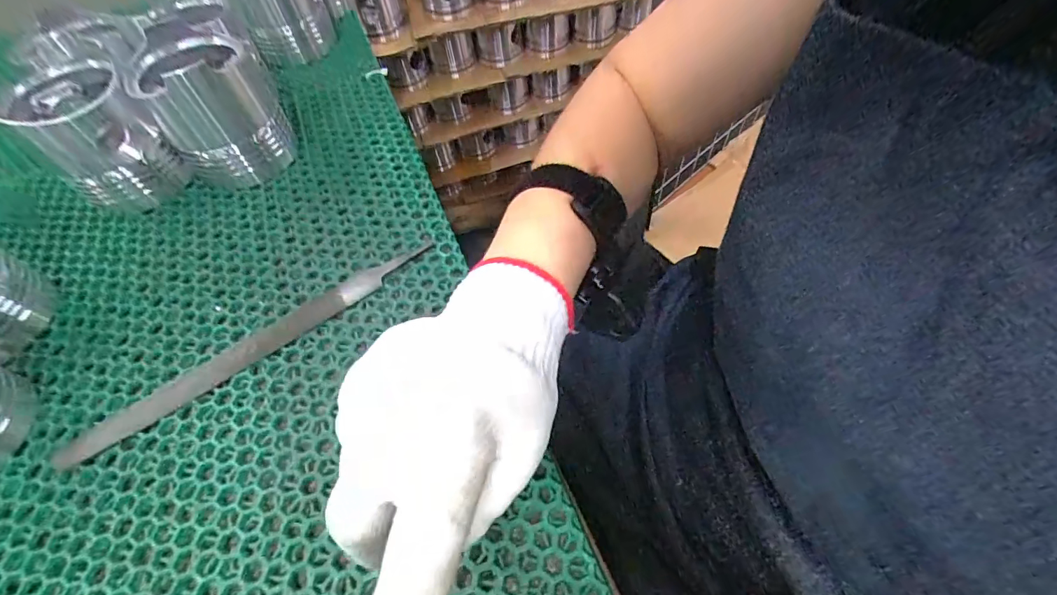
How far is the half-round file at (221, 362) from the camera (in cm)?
28.8
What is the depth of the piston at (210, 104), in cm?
36.3
